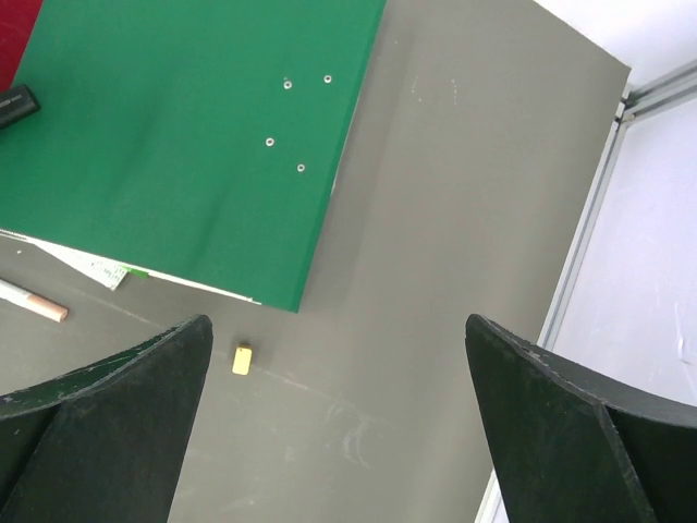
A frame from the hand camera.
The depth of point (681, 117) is 19.7 inches.
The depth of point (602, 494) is 2.8 inches.
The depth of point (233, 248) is 13.4 inches.
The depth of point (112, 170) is 13.6 inches.
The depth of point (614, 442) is 2.7 inches.
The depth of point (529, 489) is 3.9 inches.
